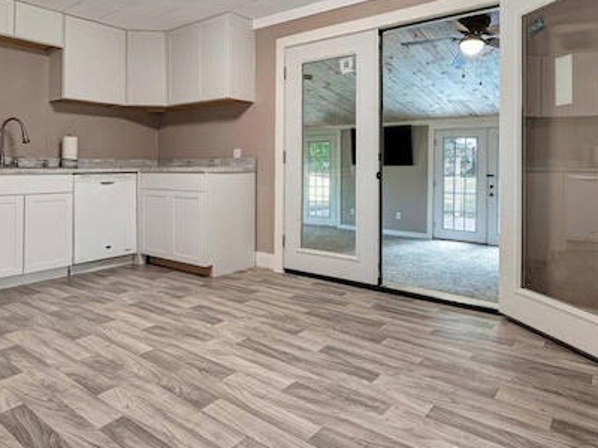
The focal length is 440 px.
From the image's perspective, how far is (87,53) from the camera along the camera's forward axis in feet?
13.0

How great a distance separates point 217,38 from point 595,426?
3.78 metres

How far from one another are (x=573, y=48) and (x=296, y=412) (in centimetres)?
237

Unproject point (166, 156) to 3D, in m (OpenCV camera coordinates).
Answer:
(-1.54, -0.80, 4.94)

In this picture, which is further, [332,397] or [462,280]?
[462,280]

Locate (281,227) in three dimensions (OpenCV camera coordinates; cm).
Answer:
(-17, 2, 400)

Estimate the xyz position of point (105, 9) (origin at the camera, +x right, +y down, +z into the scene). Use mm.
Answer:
(-1731, -1916, 3650)

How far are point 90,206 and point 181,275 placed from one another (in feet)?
3.30

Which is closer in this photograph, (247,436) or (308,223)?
(247,436)

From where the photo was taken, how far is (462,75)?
5.28 metres

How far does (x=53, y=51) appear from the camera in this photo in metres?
3.90

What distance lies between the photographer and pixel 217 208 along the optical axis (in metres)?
3.81

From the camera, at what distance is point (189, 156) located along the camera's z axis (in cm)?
470

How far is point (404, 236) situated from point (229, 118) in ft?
13.5

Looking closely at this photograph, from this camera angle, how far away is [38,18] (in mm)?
3548

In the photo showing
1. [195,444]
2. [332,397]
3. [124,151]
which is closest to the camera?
[195,444]

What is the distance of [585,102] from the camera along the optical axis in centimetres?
236

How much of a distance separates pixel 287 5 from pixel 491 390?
127 inches

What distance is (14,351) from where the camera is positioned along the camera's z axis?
2235mm

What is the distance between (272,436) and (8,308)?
2.27m

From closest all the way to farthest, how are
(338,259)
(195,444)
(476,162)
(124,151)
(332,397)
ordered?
(195,444) < (332,397) < (338,259) < (124,151) < (476,162)

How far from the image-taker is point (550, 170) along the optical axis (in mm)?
2620

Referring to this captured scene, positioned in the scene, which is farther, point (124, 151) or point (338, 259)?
point (124, 151)
